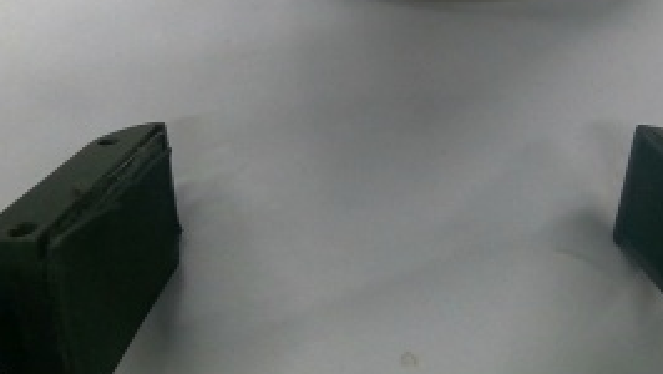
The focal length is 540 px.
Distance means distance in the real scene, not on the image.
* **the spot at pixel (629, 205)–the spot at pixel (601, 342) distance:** 1.0 inches
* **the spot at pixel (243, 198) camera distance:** 4.2 inches
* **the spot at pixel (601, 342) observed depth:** 3.7 inches
